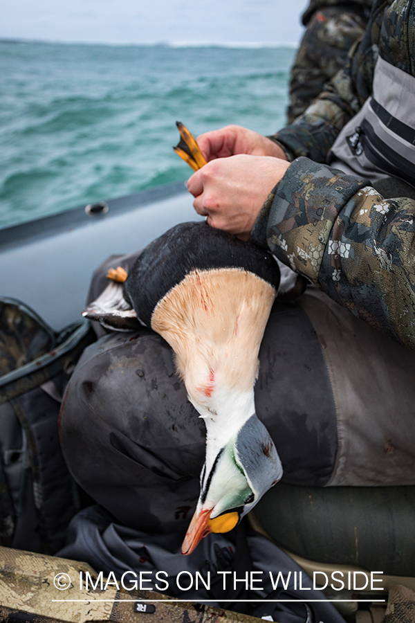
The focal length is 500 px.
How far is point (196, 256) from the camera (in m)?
0.604
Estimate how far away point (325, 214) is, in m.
0.562
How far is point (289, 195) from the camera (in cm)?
58.6
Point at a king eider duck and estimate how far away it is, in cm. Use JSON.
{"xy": [208, 353], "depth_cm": 58.6}
